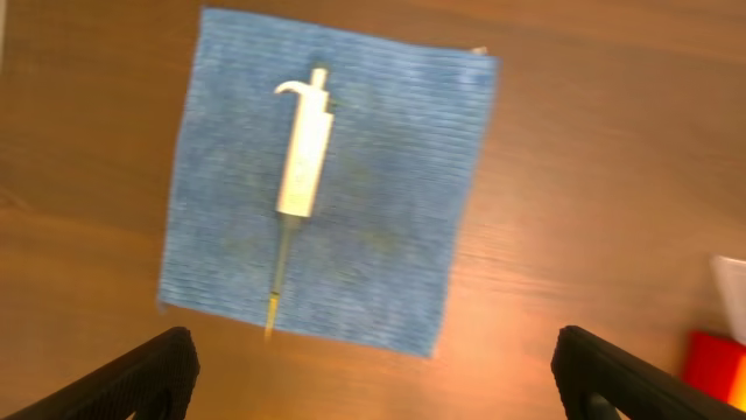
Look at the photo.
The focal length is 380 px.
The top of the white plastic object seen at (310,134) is 1.0 inches above the table.
